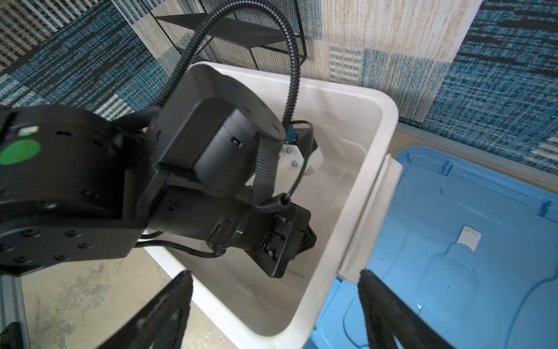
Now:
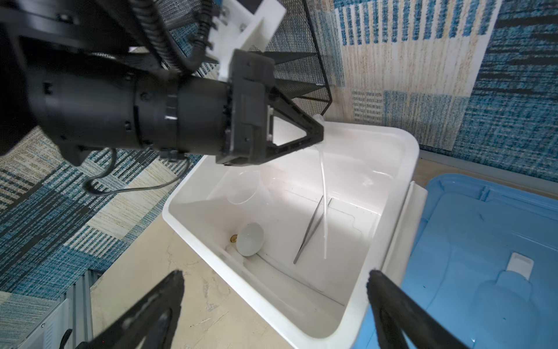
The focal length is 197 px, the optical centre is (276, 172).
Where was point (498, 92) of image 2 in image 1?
[481, 60]
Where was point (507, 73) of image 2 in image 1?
[496, 36]
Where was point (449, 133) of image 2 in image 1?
[423, 103]
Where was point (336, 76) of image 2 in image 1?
[313, 25]
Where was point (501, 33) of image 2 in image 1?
out of view
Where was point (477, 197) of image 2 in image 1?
[440, 172]
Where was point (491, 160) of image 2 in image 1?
[457, 134]
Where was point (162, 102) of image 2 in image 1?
moved
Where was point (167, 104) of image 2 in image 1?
moved
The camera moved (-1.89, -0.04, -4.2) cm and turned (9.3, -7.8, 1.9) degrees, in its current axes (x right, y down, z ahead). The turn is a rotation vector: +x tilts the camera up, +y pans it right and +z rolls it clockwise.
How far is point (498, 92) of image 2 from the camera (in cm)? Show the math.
Same point in image 1: (481, 60)
Lens distortion: small, but non-square pixels can throw off triangulation
Depth by eye ≈ 27.8 cm
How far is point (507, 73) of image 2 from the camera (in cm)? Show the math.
Same point in image 1: (496, 36)
Lens distortion: small, but non-square pixels can throw off triangulation
Depth by eye ≈ 26.0 cm
